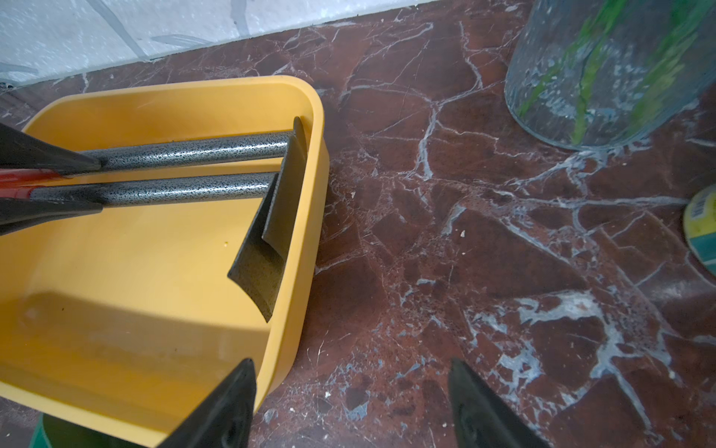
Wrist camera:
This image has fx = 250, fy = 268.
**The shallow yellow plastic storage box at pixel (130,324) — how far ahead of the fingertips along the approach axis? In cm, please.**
11.6 cm

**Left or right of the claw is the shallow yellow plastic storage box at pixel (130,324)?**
left

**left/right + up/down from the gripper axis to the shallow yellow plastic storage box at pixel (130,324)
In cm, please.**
left 21.7 cm, down 10.3 cm

